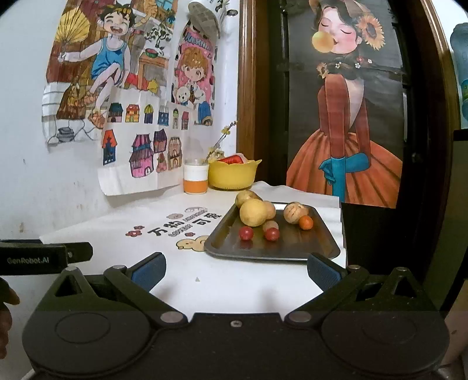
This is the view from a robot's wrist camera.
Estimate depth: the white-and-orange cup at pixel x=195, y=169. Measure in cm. Its depth is about 66.9cm.
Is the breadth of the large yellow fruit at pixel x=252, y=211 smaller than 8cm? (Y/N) Y
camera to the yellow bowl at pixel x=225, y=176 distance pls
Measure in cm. Around 72.3cm.
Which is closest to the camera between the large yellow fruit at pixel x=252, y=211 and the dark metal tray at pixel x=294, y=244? The dark metal tray is in front.
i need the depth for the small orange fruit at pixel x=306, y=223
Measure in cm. 41.1cm from the camera.
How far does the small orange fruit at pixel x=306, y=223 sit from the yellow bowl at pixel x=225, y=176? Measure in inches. Around 14.9in, point to point.
